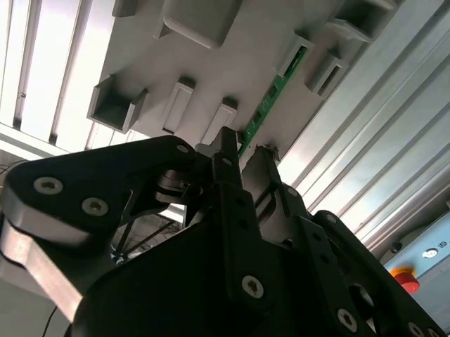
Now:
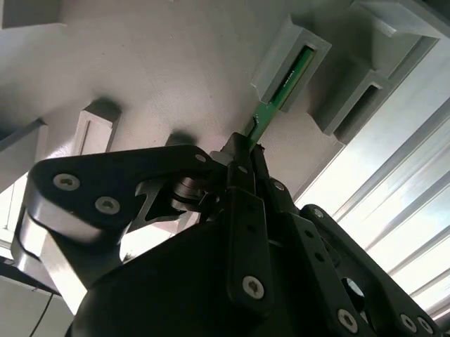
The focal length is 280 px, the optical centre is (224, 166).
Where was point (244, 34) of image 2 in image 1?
[269, 39]
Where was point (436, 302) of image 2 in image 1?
[390, 217]
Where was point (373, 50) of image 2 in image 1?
[338, 47]
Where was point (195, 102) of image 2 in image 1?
[239, 77]
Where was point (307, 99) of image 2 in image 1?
[303, 75]
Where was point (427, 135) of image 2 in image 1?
[373, 96]
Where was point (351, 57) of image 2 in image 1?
[326, 51]
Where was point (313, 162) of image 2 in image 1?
[307, 114]
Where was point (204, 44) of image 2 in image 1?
[247, 45]
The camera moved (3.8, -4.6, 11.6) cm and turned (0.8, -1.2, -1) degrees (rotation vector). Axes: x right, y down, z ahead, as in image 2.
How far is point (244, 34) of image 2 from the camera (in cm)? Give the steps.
Match in image 1: (269, 39)
Lens distortion: small
Corrected for the turn = (269, 39) rotated by (-0.8, 1.2, 1) degrees = (277, 44)
Shift in x = 277 - 244 = 33 px
Pixels from centre = 277 - 224 = 53 px
Depth = (focal length * move right - pixels from centre * move ahead) / shift = (280 * 3.8 - 53 * 11.6) / 33 = (1064 - 614.8) / 33 = 449.2 / 33 = 13.6 cm
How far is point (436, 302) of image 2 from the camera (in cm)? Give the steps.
Match in image 1: (390, 217)
Lens distortion: small
Corrected for the turn = (390, 217) rotated by (-0.8, 1.2, 1) degrees = (398, 225)
Shift in y = 225 - 302 = -77 px
Pixels from centre = 225 - 166 = 59 px
Depth = (focal length * move down - pixels from centre * move ahead) / shift = (280 * (-4.6) - 59 * 11.6) / (-77) = (-1288 - 684.4) / (-77) = -1972.4 / (-77) = 25.6 cm
